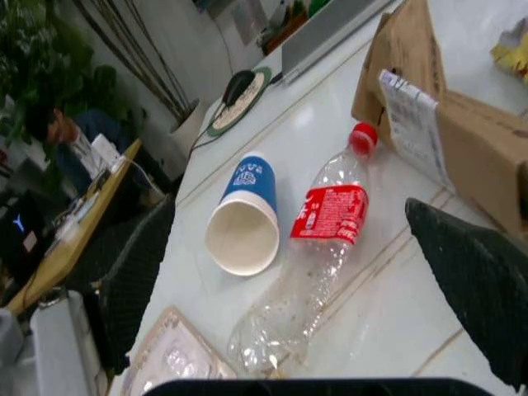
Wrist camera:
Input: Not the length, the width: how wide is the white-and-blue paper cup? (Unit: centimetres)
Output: Around 7.4 cm, I'd say.
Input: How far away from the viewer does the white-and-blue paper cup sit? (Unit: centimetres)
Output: Its depth is about 32.8 cm.
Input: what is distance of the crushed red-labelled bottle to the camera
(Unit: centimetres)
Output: The camera is 24.8 cm from the crushed red-labelled bottle.
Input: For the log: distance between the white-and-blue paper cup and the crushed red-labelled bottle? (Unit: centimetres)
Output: It's about 10.9 cm.
